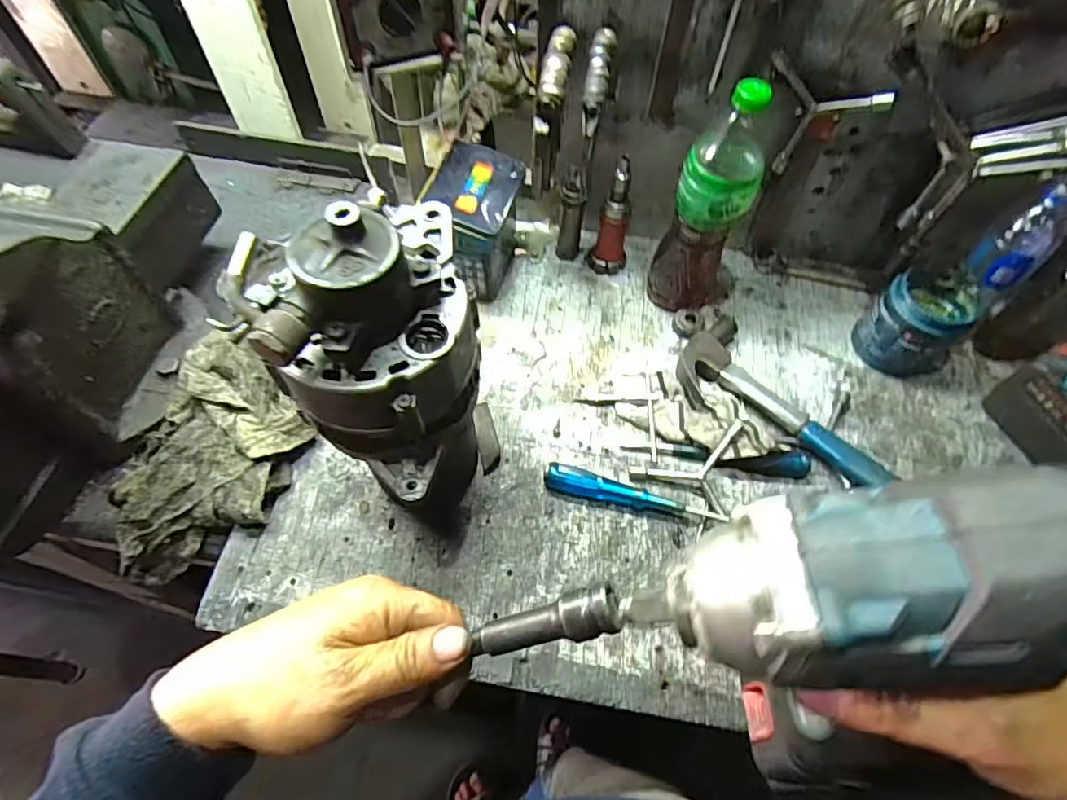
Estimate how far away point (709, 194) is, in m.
0.552
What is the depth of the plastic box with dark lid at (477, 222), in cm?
66.9
